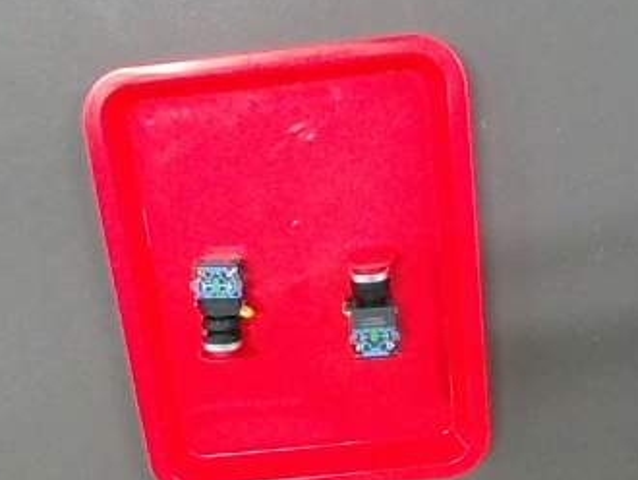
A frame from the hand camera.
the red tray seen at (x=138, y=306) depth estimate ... 57 cm
